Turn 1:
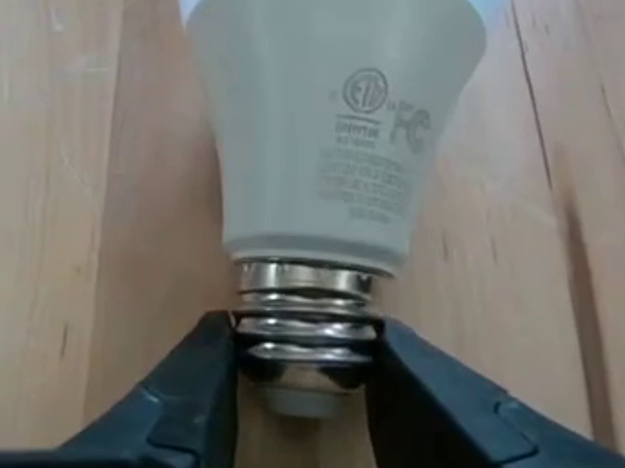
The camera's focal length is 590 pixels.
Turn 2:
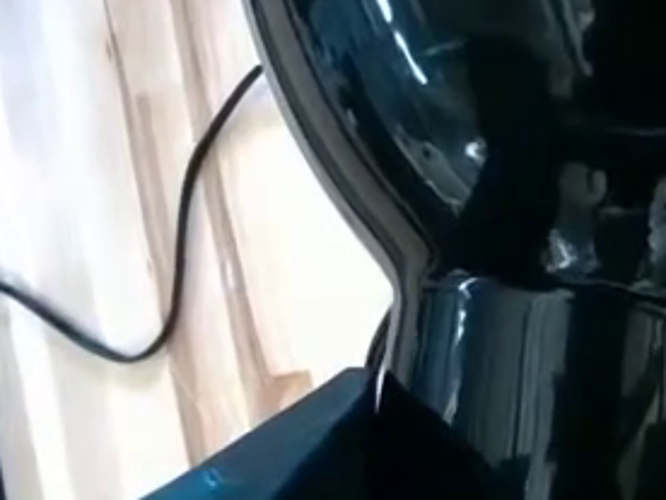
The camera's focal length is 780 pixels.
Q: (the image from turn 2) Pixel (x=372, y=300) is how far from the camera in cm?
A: 41.0
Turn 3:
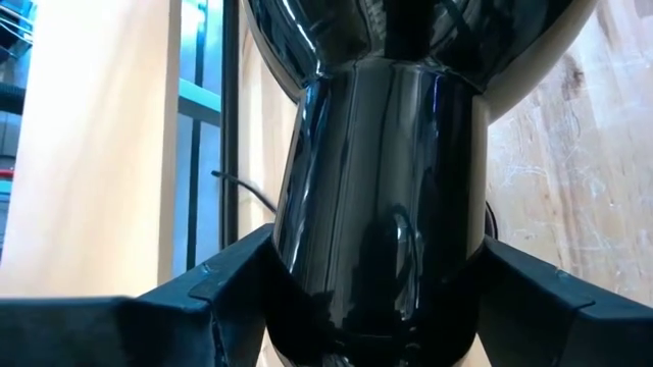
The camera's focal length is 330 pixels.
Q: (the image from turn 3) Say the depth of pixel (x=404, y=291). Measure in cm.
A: 7.2
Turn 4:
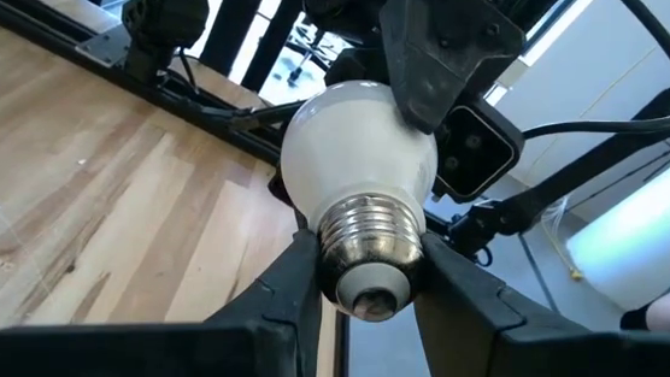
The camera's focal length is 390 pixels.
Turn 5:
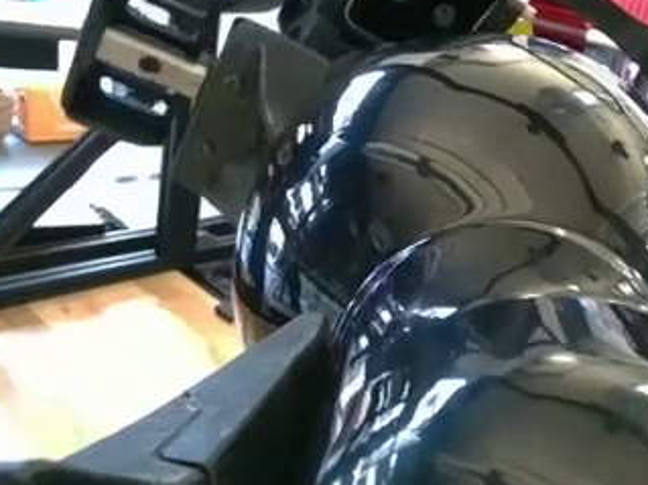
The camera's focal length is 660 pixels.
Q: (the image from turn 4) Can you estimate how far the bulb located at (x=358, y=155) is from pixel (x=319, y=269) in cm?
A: 4.1
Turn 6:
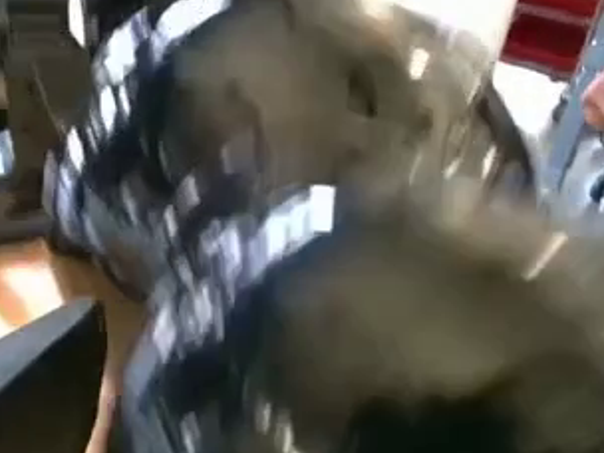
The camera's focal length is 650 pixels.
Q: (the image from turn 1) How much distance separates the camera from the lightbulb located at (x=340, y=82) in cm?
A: 8.9
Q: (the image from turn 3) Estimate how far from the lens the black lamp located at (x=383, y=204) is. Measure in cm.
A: 7.4
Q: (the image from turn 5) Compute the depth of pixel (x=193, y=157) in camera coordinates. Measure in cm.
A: 20.5
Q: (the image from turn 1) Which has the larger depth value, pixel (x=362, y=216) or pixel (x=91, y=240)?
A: pixel (x=91, y=240)
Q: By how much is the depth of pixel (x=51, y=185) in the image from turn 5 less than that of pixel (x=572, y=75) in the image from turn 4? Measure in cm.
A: 204.7
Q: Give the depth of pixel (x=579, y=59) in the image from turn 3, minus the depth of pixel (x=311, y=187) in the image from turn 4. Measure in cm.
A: 18.0
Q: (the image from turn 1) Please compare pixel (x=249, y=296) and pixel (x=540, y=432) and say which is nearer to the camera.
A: pixel (x=540, y=432)
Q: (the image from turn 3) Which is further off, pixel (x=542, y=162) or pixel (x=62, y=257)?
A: pixel (x=62, y=257)
